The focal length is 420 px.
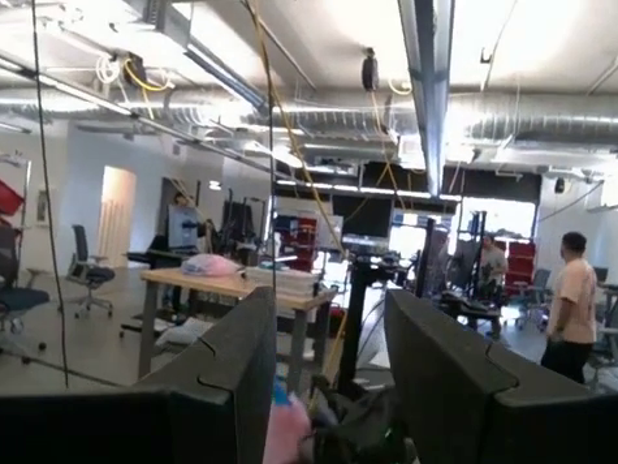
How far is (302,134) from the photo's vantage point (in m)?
4.99

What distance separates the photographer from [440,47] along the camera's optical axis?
2.39 metres

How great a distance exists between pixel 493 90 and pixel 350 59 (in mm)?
1383

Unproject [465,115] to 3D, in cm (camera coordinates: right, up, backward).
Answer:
(147.3, 109.9, -401.0)

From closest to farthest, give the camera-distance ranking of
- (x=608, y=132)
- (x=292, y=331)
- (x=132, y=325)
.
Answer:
(x=292, y=331) < (x=608, y=132) < (x=132, y=325)

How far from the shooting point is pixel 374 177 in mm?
5197

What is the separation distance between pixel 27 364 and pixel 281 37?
353.8 cm

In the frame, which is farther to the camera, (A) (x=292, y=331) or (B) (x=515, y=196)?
(B) (x=515, y=196)

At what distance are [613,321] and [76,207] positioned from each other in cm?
594.1

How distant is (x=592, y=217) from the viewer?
489.8cm

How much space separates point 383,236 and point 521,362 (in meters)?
4.88

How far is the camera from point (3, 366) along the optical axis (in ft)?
10.95

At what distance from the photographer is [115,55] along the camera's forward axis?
420.1 cm

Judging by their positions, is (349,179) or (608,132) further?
(349,179)

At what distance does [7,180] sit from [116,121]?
6.107ft

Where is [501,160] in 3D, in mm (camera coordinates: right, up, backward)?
(2243, 826, -4951)

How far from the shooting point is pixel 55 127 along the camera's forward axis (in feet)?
17.26

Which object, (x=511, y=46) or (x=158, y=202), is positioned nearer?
(x=511, y=46)

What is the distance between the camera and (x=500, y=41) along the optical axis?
329.0 centimetres

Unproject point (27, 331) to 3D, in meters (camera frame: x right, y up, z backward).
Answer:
(-2.737, -0.969, -4.002)

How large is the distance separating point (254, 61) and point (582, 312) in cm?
349.8

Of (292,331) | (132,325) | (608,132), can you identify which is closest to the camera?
(292,331)

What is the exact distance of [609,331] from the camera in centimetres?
365.9
